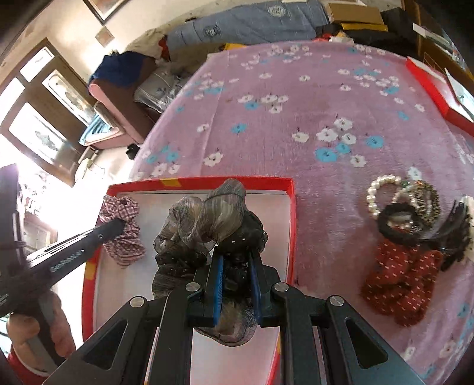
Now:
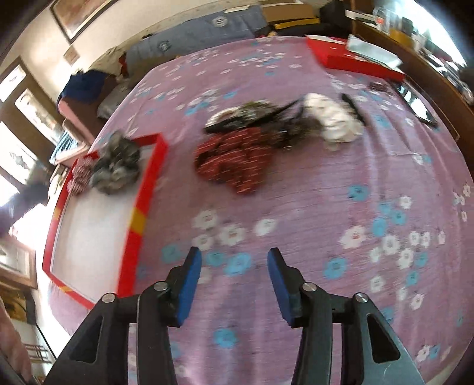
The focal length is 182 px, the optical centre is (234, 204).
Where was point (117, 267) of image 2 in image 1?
out of view
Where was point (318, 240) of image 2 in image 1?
out of view
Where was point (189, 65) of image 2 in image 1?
[276, 60]
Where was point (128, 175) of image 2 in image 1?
hidden
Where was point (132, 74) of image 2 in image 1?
[175, 59]
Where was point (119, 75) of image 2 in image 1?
[159, 59]
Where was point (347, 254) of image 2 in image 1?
out of view
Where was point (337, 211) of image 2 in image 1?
out of view
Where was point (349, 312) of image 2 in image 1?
on the gripper
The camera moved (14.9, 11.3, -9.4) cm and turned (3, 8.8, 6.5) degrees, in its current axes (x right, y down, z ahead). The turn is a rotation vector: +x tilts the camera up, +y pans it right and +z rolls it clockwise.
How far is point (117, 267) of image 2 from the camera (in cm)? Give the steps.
In image 1: out of view, so can't triangulate
Estimated depth ≈ 19.2 cm
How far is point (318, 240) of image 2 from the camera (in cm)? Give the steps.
In image 1: out of view, so can't triangulate
Estimated depth ≈ 16.1 cm
